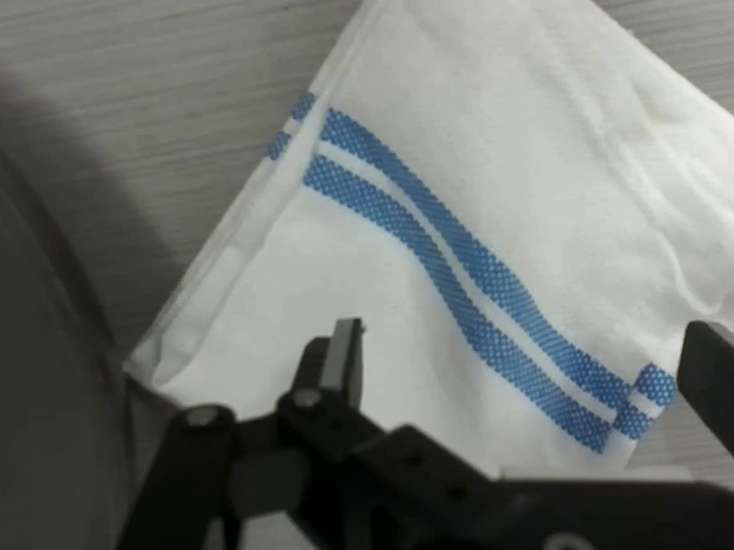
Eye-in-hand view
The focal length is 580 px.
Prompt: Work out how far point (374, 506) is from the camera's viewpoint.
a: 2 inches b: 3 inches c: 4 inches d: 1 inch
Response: c

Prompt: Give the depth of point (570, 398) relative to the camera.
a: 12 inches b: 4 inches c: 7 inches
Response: c

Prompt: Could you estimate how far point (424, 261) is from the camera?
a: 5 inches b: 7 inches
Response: b

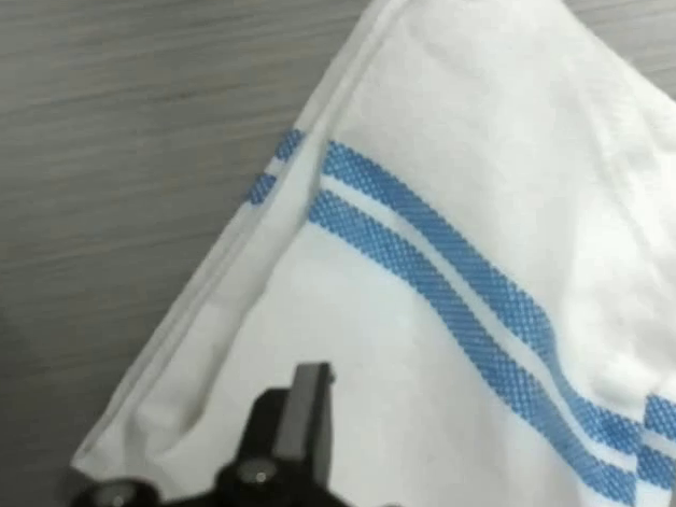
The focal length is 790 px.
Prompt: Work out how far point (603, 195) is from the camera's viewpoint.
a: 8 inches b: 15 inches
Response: a

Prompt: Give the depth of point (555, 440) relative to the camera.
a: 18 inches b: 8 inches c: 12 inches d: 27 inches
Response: b

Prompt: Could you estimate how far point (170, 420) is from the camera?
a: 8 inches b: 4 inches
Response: a

